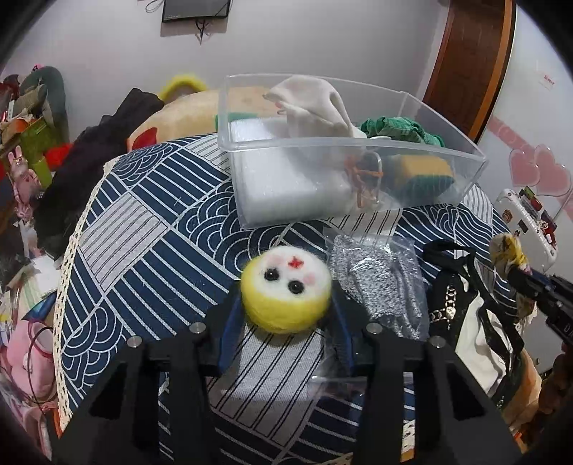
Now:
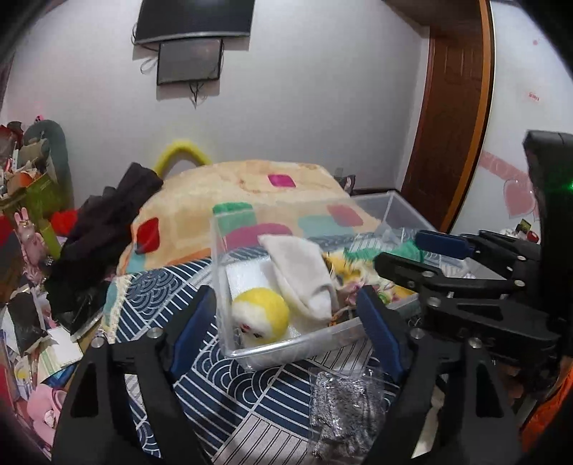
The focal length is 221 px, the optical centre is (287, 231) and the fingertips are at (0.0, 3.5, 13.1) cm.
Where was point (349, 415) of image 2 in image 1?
[384, 286]
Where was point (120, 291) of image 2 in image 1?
[107, 170]
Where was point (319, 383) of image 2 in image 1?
[337, 249]
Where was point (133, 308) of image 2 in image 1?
[117, 177]
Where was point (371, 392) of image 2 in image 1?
[406, 265]
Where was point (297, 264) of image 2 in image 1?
[303, 91]
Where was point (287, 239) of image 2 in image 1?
[293, 78]
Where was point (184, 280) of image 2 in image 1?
[180, 146]
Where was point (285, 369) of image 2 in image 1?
[293, 228]
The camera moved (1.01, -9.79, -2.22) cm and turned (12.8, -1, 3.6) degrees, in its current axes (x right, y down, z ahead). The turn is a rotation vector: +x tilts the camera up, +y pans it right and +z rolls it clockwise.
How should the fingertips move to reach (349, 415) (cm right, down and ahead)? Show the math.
Match in image 1: (384, 286)
Lens distortion: too large to triangulate
Depth ≈ 12.9 cm
Right of the camera ≈ 5.2 cm
Down from the camera ≈ 15.3 cm
Offset = (right, down, depth) - fingertips = (5.2, 15.3, 12.9) - (0.0, 3.5, 13.1) = (5.2, 11.8, -0.2) cm
If I closed now, would that point be between the fingertips? no
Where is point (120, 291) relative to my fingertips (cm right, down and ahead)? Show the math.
Match in image 1: (107, 170)
Lens distortion: too large to triangulate
Depth ≈ 23.1 cm
Right of the camera ≈ -23.1 cm
Down from the camera ≈ 8.3 cm
Offset = (right, down, depth) - fingertips = (-23.1, 8.3, 23.1) - (0.0, 3.5, 13.1) = (-23.1, 4.8, 10.0) cm
If I closed now, would that point be between the fingertips? no
